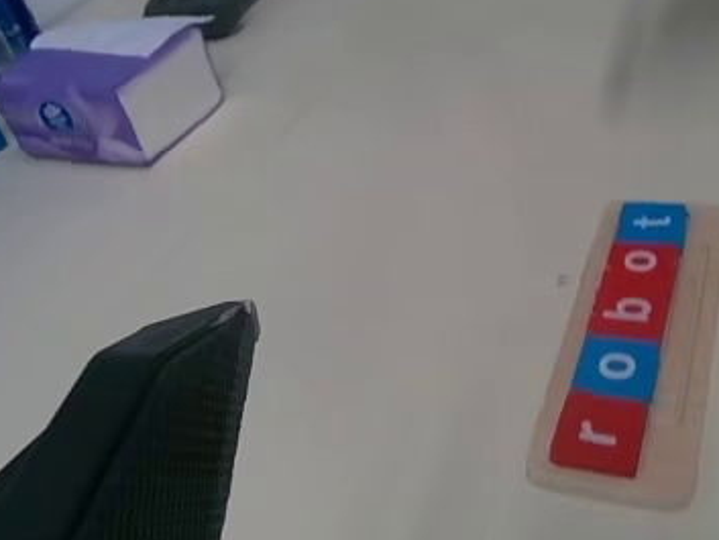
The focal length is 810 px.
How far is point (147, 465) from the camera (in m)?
0.070
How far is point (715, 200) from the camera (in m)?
0.386
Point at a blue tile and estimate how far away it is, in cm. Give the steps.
Position in the image: (614, 369)
Edge pixels: (579, 362), (655, 373)
Span in pixels = √((655 − 579)² + (373 − 362)²) = 77 px
Actual span ≈ 3.0 cm
Depth = focal length × actual span / span in pixels = 810 × 3.0 / 77 = 31.6 cm
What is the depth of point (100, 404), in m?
0.071
